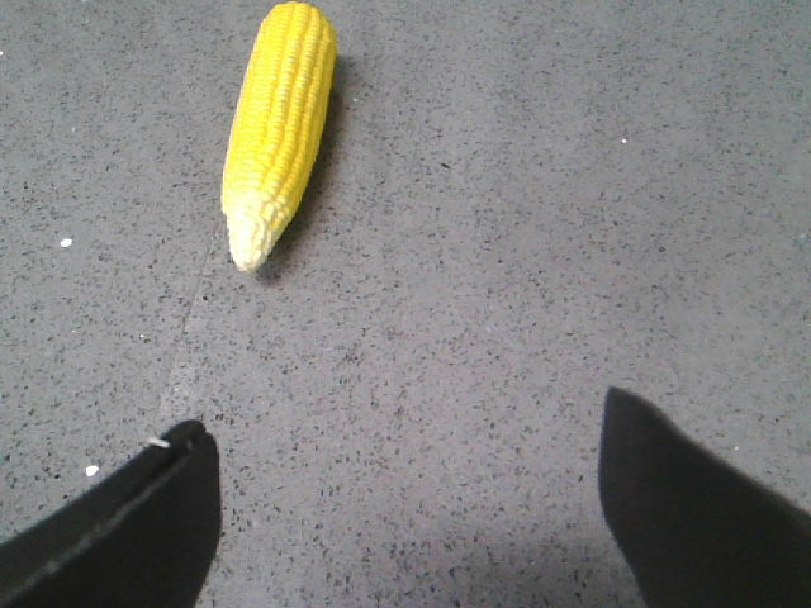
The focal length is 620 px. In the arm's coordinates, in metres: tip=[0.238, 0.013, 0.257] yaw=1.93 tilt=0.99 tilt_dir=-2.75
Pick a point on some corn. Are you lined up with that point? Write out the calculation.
Corn: at (280, 117)
Where the gripper would land if lowered straight down: (440, 606)
Error right in the image ~ -0.071 m
Error up in the image ~ 0.221 m
Image right, in the arm's axes = (cos(yaw), sin(yaw)) = (cos(1.93), sin(1.93)) = (-0.352, 0.936)
Image up, in the arm's axes = (-sin(yaw), cos(yaw)) = (-0.936, -0.352)
Move = error right * image right + error up * image up = -0.071 * (-0.352, 0.936) + 0.221 * (-0.936, -0.352) = (-0.182, -0.144) m
New position = tip + move = (0.238, 0.013) + (-0.182, -0.144) = (0.056, -0.131) m
Distance to move = sqrt((-0.182)**2 + (-0.144)**2) = 0.232 m
Lined up (within 0.02 m)? 0.232 >= 0.02, so no
